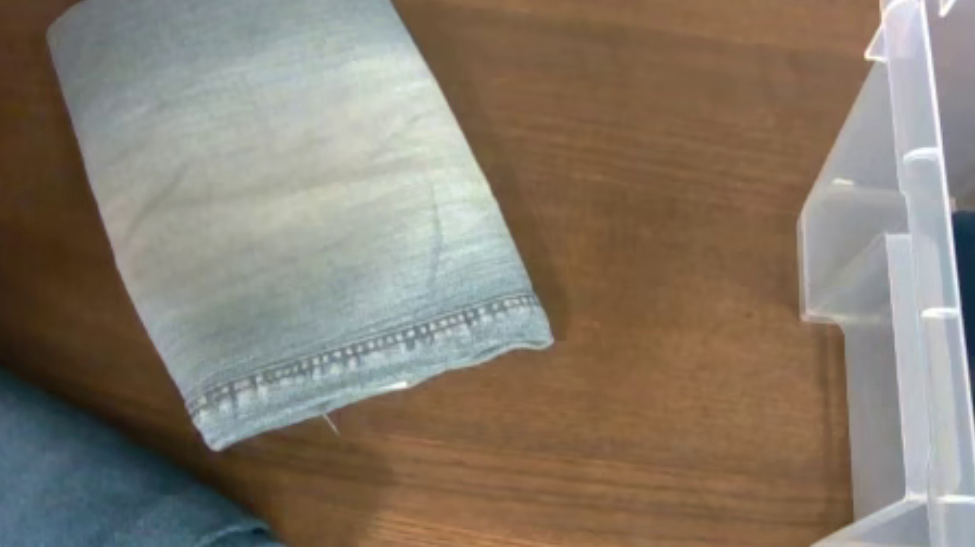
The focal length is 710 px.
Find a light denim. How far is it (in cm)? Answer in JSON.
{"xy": [326, 281], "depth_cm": 29.3}
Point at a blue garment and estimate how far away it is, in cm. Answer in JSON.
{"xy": [14, 515], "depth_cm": 24.7}
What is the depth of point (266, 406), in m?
0.272
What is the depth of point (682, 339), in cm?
33.0
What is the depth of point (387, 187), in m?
0.312
